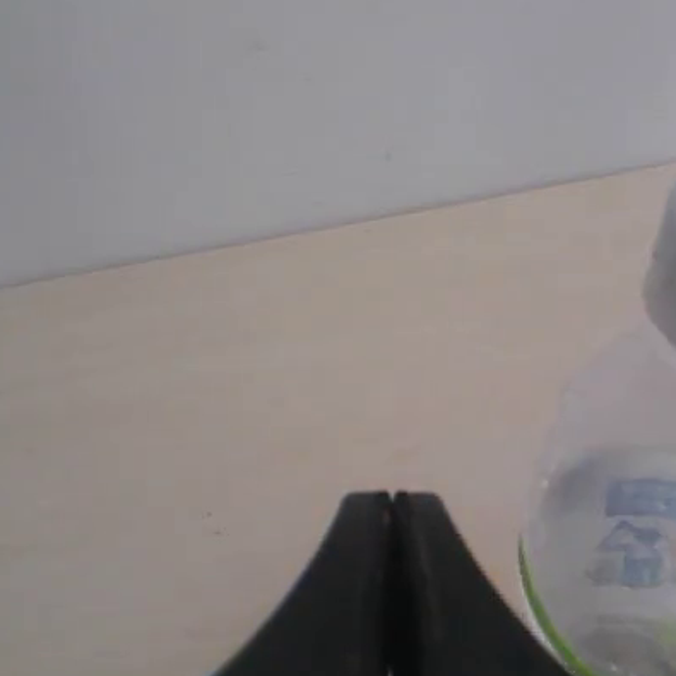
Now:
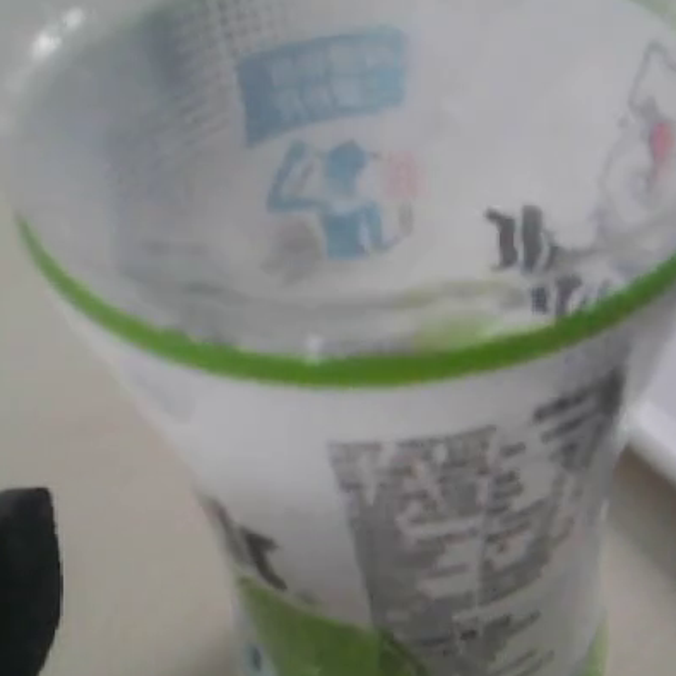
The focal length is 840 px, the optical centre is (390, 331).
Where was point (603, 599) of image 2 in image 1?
out of view
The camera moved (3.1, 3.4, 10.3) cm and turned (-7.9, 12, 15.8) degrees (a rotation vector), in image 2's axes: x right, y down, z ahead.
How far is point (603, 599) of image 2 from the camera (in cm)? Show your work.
In image 1: out of view, so can't triangulate
Depth by eye ≈ 18.9 cm
